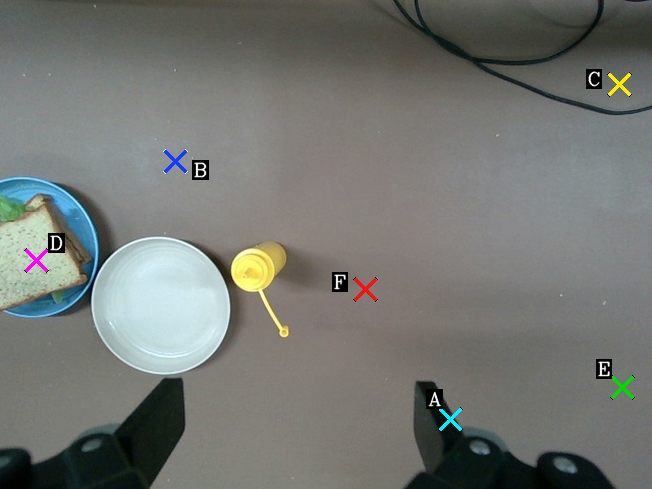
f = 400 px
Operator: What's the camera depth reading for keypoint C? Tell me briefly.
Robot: Depth: 54.3 centimetres.
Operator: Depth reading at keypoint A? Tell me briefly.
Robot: Maybe 11.9 centimetres.
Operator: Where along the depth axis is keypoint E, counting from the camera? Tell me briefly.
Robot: Maybe 58.5 centimetres.
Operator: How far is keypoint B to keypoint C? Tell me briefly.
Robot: Approximately 63.2 centimetres.
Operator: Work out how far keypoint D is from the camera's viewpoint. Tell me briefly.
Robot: About 52.5 centimetres from the camera.
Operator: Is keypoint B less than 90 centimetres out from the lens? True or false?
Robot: true
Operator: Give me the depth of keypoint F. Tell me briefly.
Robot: It's 57.3 centimetres away.
